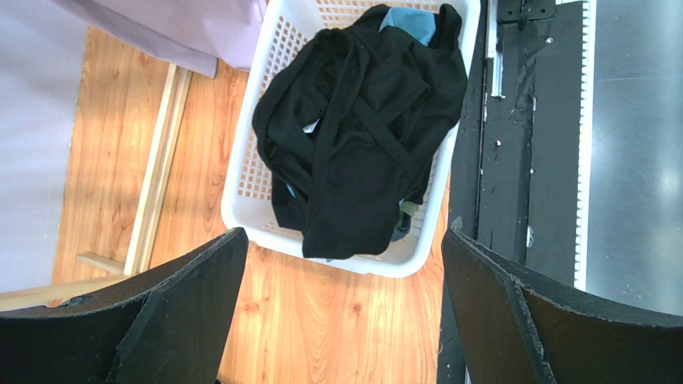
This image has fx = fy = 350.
**Question:** My fingers vs the light blue cloth seen at (408, 19): how far apart, left to right (m)?
**Answer:** 0.070 m right

**Question:** Moving forward 0.3 m along where it's aimed, does the hand stay short of the perforated white plastic basket seen at (297, 17)? Reply YES or NO.
**Answer:** YES

**Question:** How far ahead along the tool axis is the light blue cloth seen at (408, 19) from the TCP (m)?
**Answer:** ~0.332 m

**Question:** State the lateral offset of the perforated white plastic basket seen at (297, 17) with respect to the gripper tips. (Unit: m)
**Answer:** 0.072 m left

